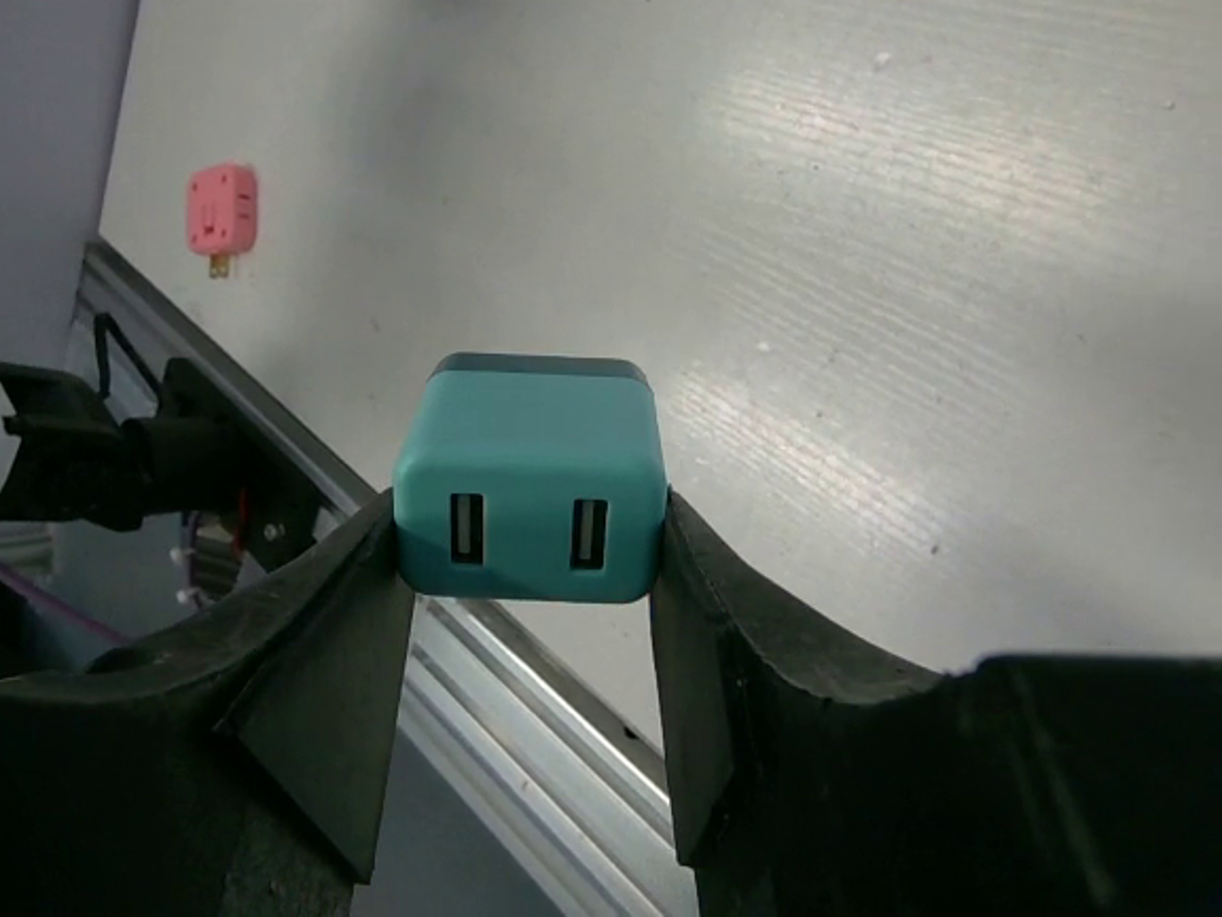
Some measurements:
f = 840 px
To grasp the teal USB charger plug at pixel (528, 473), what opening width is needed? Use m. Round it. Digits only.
0.04
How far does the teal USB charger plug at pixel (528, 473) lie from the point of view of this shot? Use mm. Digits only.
121
